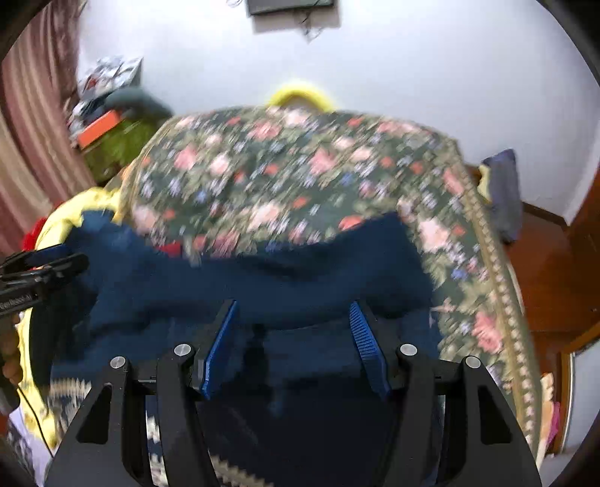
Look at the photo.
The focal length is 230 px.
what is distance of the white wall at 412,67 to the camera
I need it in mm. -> 709mm from the camera.
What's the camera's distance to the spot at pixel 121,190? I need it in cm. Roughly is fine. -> Looks like 36cm.
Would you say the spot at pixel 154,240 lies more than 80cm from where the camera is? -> No
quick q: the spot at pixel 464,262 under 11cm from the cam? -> No
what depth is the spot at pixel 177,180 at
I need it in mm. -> Approximately 375mm.
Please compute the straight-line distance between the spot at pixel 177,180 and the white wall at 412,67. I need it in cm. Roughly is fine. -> Estimated: 109cm.
